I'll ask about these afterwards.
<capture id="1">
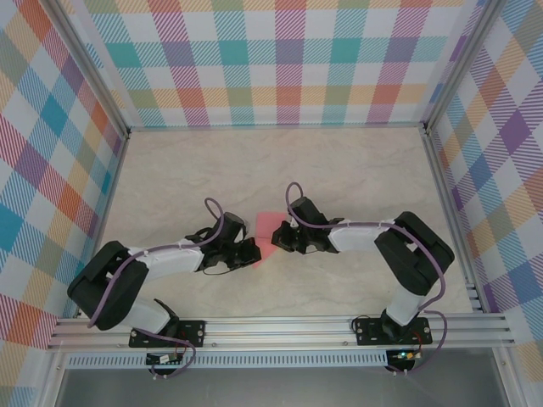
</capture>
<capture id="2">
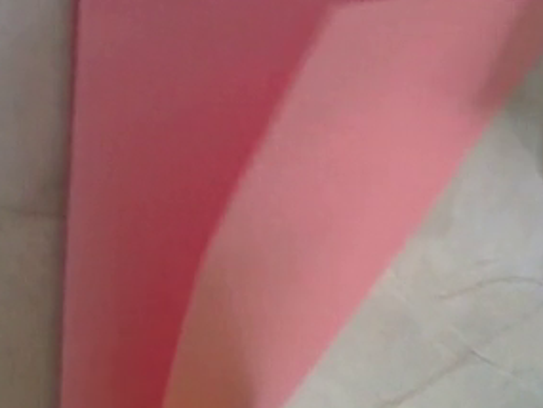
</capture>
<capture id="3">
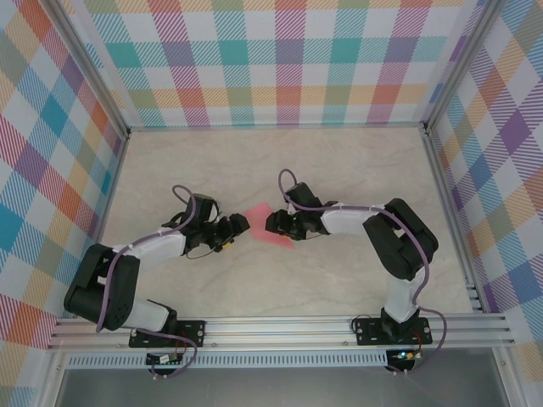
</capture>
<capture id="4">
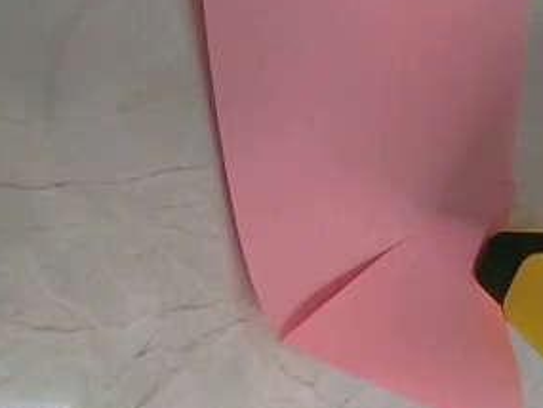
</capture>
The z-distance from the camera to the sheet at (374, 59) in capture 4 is 0.155 m.
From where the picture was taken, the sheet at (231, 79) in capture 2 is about 0.097 m away.
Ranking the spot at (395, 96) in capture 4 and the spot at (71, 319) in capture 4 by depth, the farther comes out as the spot at (395, 96) in capture 4.
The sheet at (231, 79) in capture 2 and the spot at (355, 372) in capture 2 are 0.057 m apart.
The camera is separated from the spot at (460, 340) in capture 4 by 0.208 m.
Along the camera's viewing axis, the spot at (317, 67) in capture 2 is 0.106 m out.
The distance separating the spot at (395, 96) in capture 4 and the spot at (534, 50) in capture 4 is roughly 0.059 m.
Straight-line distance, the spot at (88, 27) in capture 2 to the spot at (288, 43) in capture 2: 0.030 m.
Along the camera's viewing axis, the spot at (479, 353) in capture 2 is 0.149 m out.
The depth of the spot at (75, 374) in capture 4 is 0.122 m.
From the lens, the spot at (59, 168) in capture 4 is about 0.111 m away.
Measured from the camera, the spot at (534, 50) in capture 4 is 0.199 m away.
